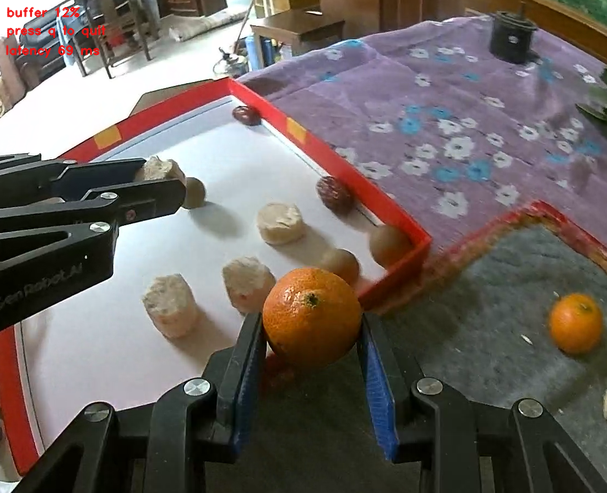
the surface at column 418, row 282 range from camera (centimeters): 18.0
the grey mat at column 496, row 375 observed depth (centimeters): 14.5
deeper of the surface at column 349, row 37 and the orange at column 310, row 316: surface at column 349, row 37
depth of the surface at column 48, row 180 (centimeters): 12.9
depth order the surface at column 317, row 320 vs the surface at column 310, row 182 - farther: surface at column 310, row 182
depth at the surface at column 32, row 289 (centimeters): 7.1
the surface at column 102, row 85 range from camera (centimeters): 222.9
